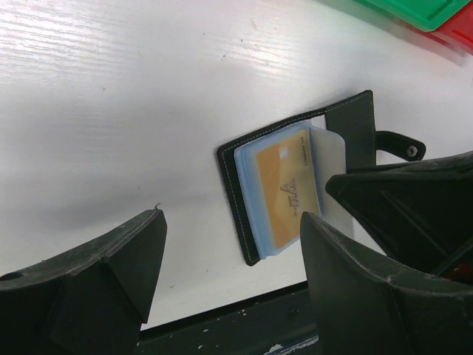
Suppose the planner mirrors the frame horizontally. Which side, left or right, holds the black card holder near <349, 115>?
=> Left.
Which side of the black card holder near <349, 115> do I nudge, right or left, so it ends up closer to the middle of the image?
=> Right.
